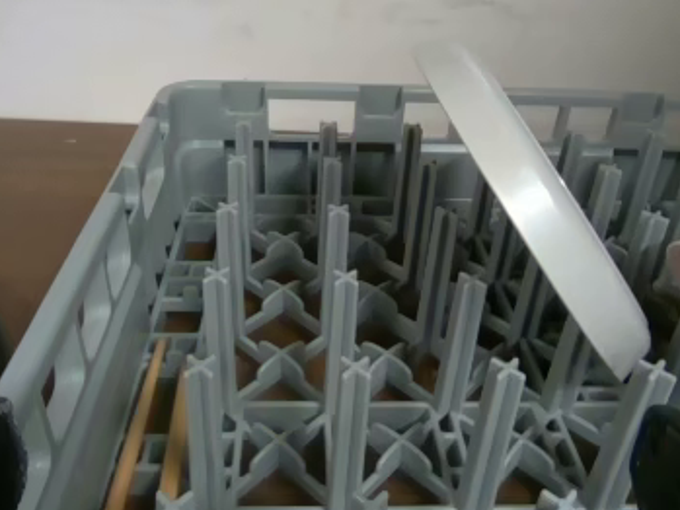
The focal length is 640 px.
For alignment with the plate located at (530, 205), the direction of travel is right.
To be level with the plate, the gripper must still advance 5.3 inches.
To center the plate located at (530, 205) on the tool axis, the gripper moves 2.9 inches to the right and 0.9 inches down.
